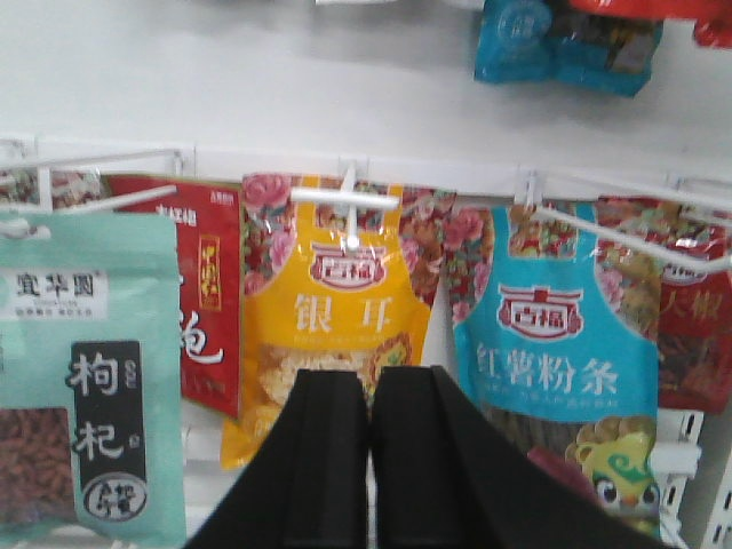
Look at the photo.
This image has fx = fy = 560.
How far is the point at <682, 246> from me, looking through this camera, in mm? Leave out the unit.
507
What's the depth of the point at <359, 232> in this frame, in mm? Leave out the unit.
492
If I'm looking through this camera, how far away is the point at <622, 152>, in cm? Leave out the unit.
53.0
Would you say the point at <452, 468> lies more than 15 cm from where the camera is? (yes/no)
no
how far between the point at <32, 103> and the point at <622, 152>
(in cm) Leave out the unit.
53.6
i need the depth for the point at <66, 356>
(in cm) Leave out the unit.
27.2
